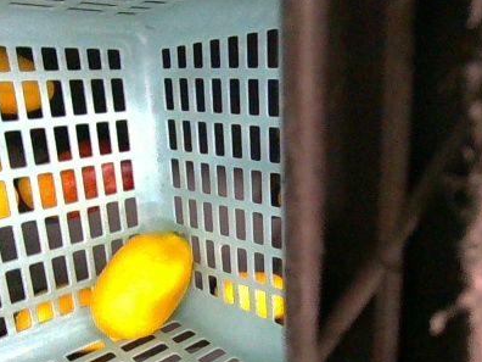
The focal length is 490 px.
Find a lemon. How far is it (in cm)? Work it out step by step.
Location: (141, 285)
Edge pixels: (108, 335), (176, 233)
Size in pixels = √((176 - 108)² + (335 - 233)²) = 123 px
Physical size ≈ 8.1 cm
Distance from the camera = focal length · physical size / size in pixels = 490 · 8.1 / 123 = 32.3 cm
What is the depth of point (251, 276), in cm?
31.4
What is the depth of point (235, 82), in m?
0.287
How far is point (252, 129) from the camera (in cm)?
28.4
